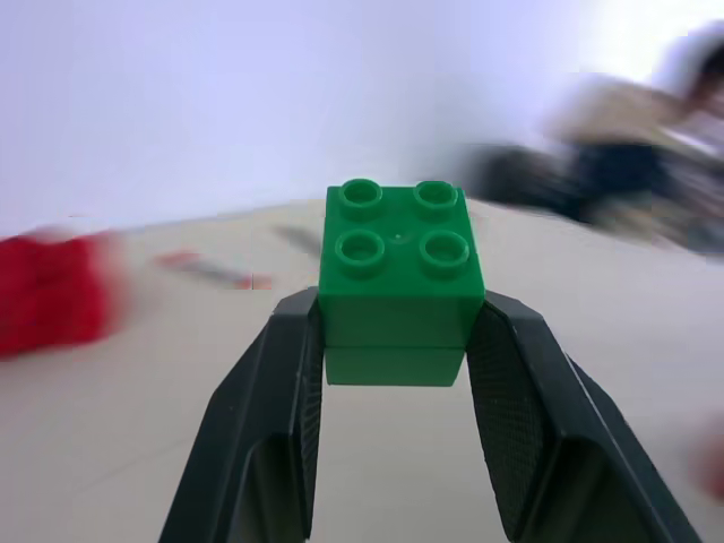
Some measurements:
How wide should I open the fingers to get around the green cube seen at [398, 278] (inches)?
1.3 inches.
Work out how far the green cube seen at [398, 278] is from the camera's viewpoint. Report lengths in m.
0.087 metres.
